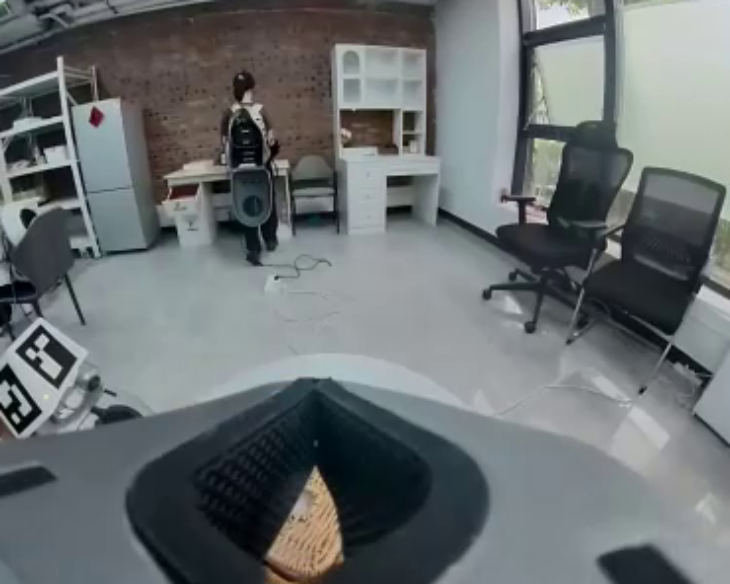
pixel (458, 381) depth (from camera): 4.7 ft.
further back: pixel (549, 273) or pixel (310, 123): Pixel (310, 123).
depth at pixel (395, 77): 8.9 ft.
